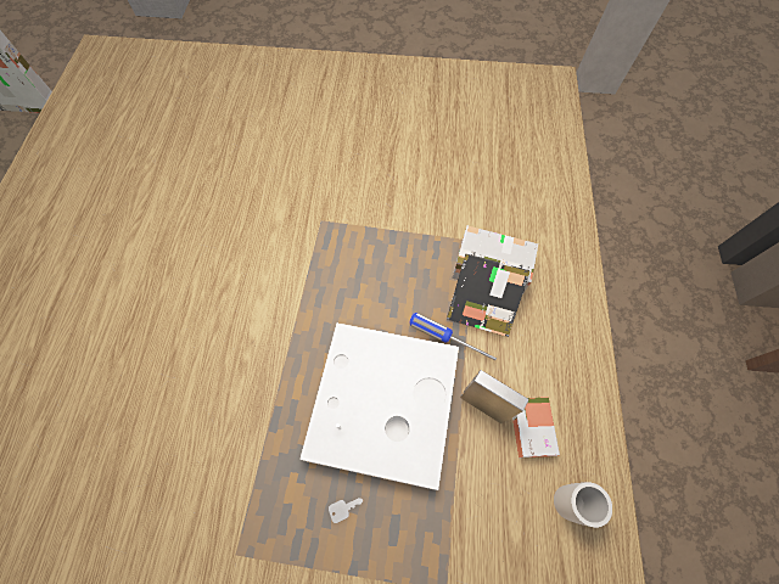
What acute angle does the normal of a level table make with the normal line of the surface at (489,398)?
89°

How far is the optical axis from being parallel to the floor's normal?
24°

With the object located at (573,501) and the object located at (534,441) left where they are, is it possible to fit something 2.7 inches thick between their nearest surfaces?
no

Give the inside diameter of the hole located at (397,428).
1.2 inches

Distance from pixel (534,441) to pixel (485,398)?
3.7 inches

